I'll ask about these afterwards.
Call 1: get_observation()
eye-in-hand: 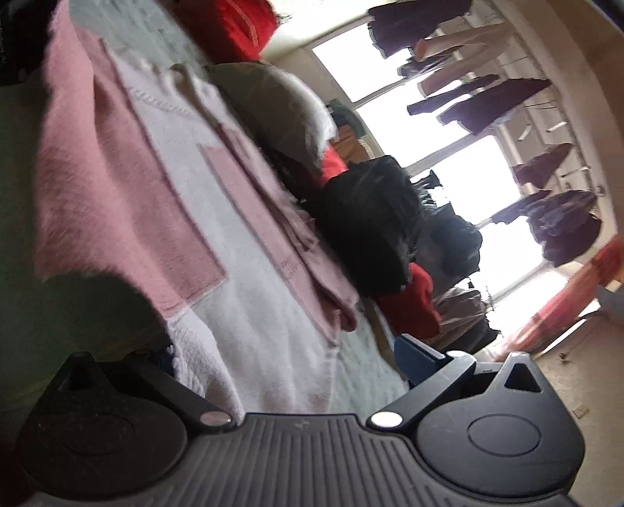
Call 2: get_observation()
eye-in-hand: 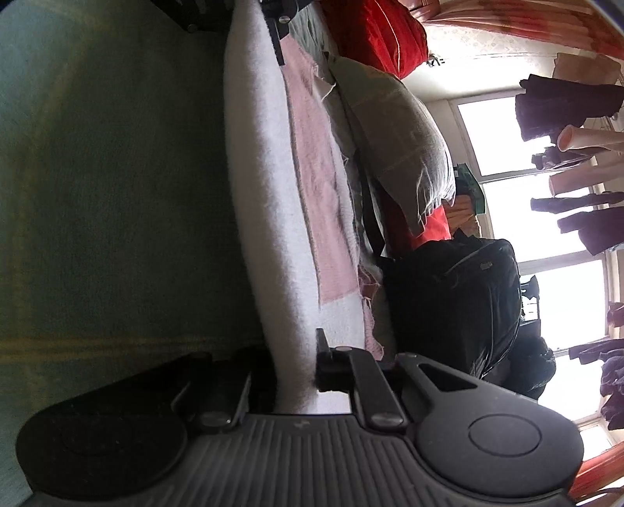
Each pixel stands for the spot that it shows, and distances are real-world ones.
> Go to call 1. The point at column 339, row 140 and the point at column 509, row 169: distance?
Around 184.7 centimeters, point to point.
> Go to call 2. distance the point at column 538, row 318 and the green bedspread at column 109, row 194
About 197.6 centimeters apart.
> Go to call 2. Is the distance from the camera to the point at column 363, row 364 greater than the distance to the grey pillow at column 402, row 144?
no
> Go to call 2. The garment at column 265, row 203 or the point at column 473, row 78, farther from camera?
Looks like the point at column 473, row 78.
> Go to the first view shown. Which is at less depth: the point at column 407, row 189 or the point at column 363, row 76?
Pretty sure it's the point at column 407, row 189.
